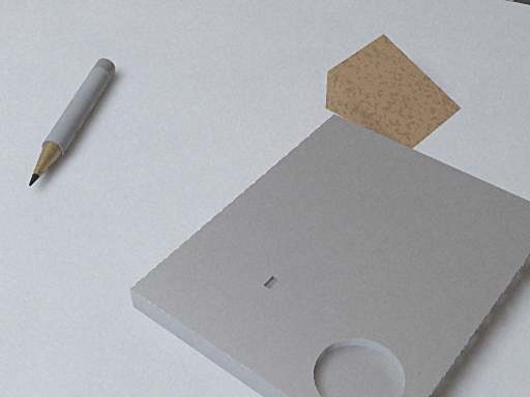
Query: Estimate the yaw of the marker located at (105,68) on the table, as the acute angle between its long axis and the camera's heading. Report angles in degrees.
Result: Roughly 13 deg
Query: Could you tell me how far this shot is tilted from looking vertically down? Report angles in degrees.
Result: Roughly 46 deg
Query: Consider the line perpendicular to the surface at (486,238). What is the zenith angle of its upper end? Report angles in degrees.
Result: Roughly 0 deg
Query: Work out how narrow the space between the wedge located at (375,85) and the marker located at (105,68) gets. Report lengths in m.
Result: Roughly 0.18 m
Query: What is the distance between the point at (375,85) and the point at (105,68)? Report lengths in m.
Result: Roughly 0.22 m
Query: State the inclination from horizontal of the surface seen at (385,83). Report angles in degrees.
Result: Roughly 24 deg
